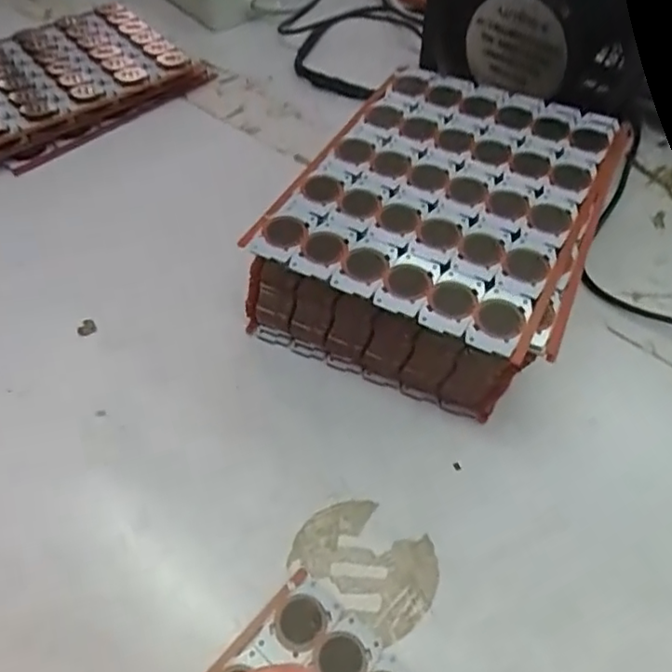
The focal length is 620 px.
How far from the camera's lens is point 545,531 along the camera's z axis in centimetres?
23.8

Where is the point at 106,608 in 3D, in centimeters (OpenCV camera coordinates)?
(-8.2, 9.7, 22.0)

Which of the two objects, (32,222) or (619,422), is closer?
(619,422)

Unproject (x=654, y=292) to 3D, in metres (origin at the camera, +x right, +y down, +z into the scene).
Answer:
(0.159, -0.022, 0.308)

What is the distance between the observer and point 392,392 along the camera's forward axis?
0.274 metres

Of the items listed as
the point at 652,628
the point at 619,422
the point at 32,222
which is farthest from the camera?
the point at 32,222

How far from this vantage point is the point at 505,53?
329mm

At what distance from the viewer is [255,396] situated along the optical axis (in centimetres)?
27.8

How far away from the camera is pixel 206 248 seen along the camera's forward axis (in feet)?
1.432

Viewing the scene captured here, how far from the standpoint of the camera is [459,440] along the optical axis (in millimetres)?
259

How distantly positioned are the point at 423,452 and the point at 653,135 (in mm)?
263

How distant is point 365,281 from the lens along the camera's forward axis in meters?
0.232

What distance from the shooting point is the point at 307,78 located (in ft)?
1.375

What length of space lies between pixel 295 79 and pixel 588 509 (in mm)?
333

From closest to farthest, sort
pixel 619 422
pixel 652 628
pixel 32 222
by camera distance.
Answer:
pixel 652 628
pixel 619 422
pixel 32 222

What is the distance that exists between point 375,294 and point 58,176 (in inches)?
9.26

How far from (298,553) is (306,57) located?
1.134 ft

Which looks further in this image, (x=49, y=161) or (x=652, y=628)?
(x=49, y=161)

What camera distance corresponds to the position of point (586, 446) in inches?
10.11

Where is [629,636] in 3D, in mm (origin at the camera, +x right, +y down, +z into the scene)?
(103, 106, 217)

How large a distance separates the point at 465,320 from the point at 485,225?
0.170 feet

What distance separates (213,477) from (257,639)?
0.067 metres

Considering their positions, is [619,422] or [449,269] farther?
[619,422]
